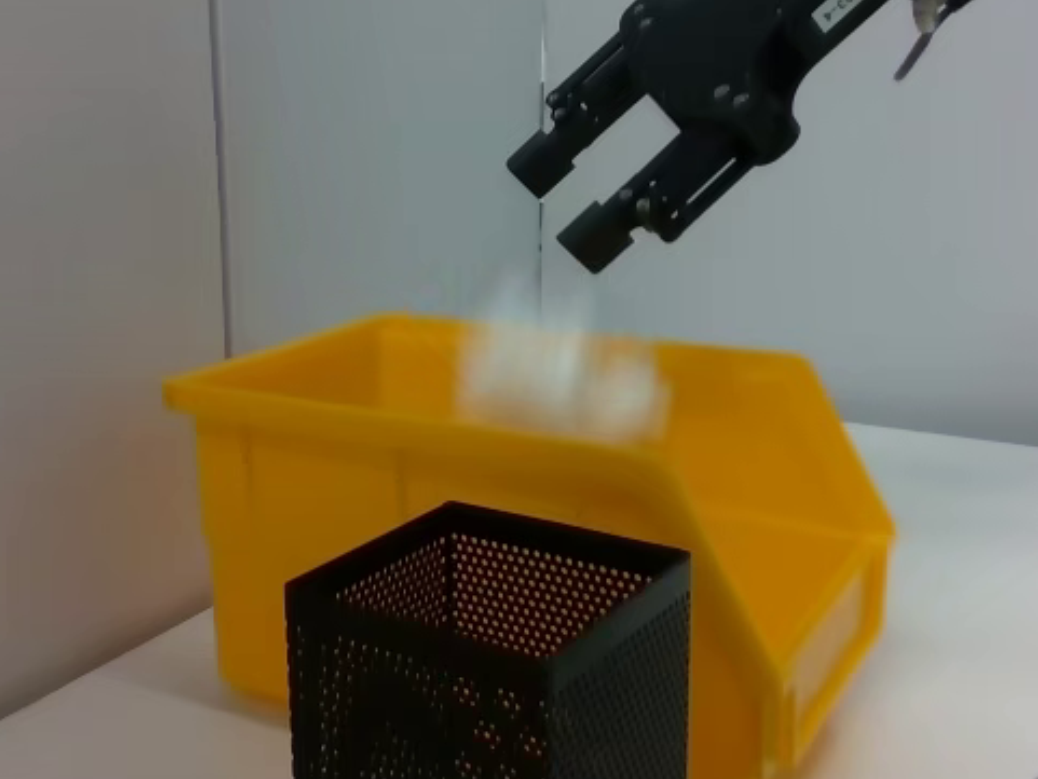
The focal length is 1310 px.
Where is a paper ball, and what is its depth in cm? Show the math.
Location: (560, 374)
Edges: (464, 348), (660, 378)
Size in the image = sqrt((660 - 464)**2 + (378 - 348)**2) = 198 px
Real size ~ 7.9 cm
Depth = focal length * real size / size in the image = 1310 * 7.9 / 198 = 52.3 cm
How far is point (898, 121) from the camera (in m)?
0.79
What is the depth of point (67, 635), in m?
0.49
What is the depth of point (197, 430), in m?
0.44
